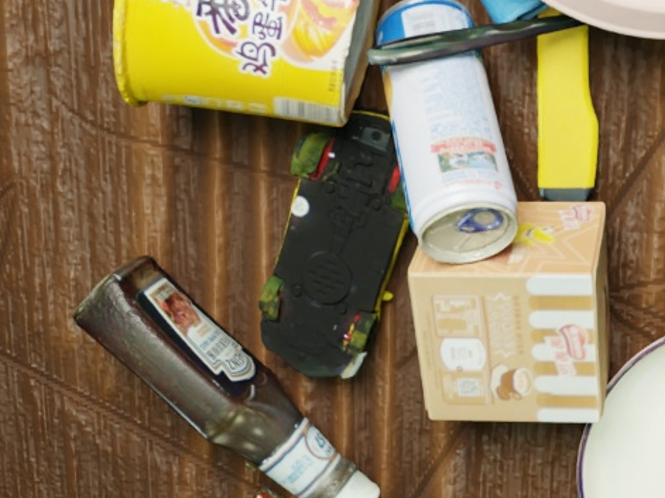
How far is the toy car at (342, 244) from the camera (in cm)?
72.3
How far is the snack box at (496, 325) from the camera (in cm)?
69.0
